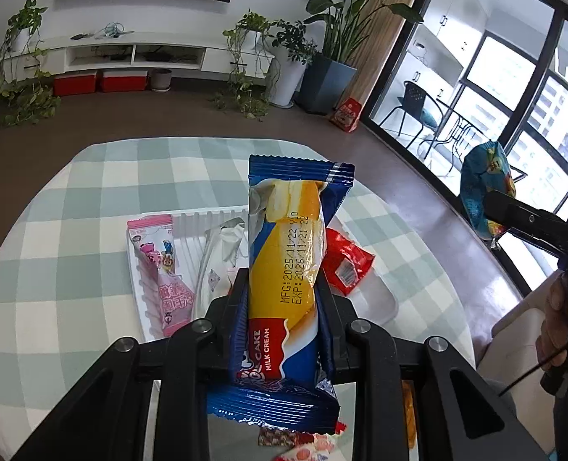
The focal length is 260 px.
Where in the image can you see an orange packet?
(407, 412)

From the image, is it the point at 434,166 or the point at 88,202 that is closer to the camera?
the point at 88,202

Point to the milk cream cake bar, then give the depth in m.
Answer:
(284, 260), 0.101 m

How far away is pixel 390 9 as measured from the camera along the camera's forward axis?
1264 millimetres

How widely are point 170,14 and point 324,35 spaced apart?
58.57 inches

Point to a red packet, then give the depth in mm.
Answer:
(345, 262), 312 mm

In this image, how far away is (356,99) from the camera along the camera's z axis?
2.38 meters

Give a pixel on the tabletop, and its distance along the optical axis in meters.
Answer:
[78, 211], 0.267 meters

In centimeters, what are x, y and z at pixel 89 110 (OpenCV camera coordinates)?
(-129.6, -77.1, 121.7)

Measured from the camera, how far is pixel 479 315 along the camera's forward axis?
1234mm

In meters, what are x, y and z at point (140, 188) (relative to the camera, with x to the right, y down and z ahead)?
(-0.209, -0.058, 0.332)

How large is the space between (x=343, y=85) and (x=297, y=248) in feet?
8.68

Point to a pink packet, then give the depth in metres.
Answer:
(160, 268), 0.231 metres

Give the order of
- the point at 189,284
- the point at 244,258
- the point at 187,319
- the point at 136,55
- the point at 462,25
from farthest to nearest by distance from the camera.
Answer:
the point at 462,25 → the point at 136,55 → the point at 244,258 → the point at 189,284 → the point at 187,319

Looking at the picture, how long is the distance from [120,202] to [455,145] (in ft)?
12.36

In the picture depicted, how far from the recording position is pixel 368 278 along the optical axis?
337 mm

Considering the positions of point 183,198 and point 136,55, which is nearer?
point 183,198

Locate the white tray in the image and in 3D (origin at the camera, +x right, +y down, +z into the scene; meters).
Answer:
(384, 307), at (0.131, 0.103, 0.311)

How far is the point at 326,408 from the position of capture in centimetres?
7.7

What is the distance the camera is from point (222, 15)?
1.54m

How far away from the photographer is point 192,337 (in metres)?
0.07

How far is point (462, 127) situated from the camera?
8.881 feet

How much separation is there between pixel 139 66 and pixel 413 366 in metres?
2.06
